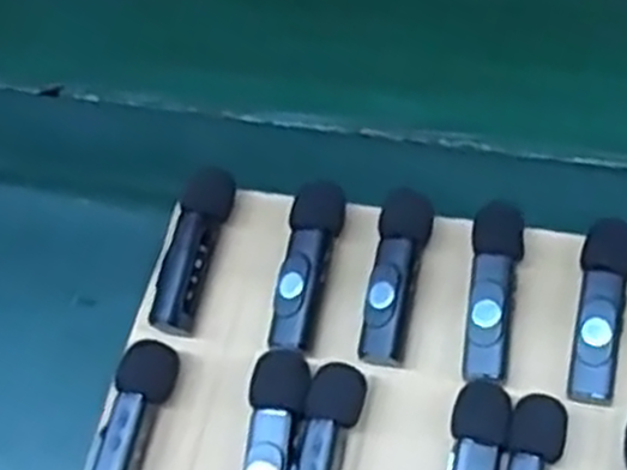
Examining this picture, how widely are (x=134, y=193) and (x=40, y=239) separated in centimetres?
4.6

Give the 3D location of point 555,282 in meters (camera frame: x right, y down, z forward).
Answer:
(0.087, 0.017, 0.338)

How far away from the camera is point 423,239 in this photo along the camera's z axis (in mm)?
352

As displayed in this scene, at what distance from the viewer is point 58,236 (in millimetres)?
454

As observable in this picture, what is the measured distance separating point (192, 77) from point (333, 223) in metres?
0.189

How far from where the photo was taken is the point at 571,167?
16.61 inches

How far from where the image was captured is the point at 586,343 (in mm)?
316

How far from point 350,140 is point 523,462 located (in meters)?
0.196

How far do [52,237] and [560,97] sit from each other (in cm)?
24.4

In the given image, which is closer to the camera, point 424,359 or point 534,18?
point 424,359

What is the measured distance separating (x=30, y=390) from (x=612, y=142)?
281 millimetres

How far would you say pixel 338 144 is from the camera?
0.448 meters

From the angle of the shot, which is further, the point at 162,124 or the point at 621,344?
the point at 162,124

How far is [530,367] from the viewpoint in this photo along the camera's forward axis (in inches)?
13.07

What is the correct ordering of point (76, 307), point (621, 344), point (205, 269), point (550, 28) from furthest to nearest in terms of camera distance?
point (550, 28) > point (76, 307) > point (205, 269) > point (621, 344)

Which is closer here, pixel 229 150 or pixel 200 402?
pixel 200 402

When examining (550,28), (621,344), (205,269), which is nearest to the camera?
(621,344)

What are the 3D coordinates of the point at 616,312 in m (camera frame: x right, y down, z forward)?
(0.103, 0.026, 0.317)

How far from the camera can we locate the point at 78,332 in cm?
44.2

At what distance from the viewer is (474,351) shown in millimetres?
326

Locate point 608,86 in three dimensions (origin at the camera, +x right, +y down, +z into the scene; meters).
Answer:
(0.143, -0.072, 0.453)

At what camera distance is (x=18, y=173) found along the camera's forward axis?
48.1 cm

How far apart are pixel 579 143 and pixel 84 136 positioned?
0.760 ft
